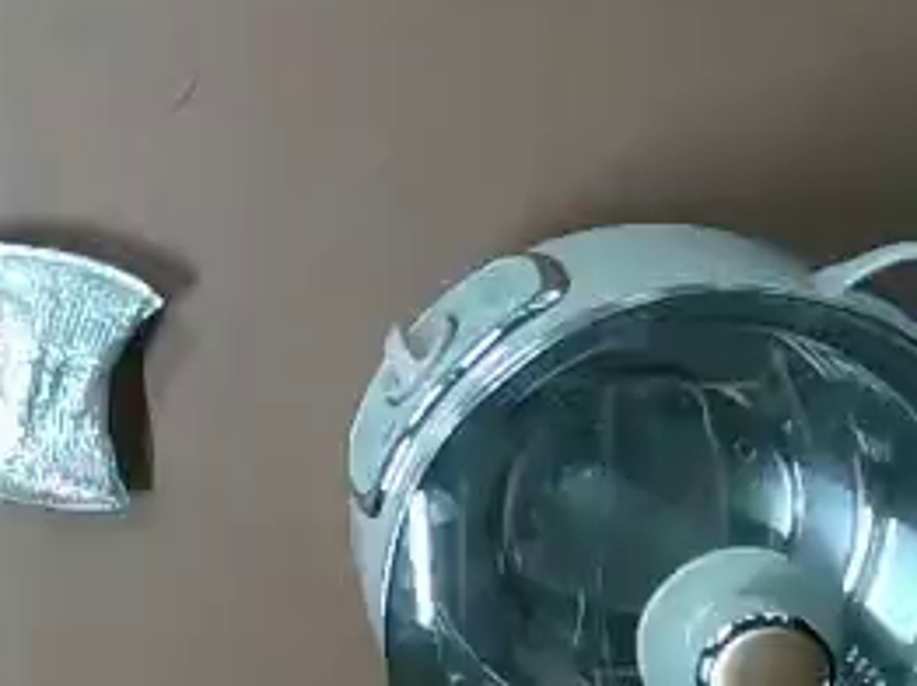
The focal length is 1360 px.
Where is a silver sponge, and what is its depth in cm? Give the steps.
Pixel: (40, 369)
Edge pixels: (20, 500), (62, 252)
Span in the image = sqrt((62 - 20)^2 + (500 - 252)^2) = 252 px
Real span: about 11.5 cm
Depth = focal length * real span / span in the image = 1360 * 11.5 / 252 = 62.1 cm
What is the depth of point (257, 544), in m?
0.627
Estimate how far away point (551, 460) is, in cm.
57.8
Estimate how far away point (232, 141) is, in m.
0.590
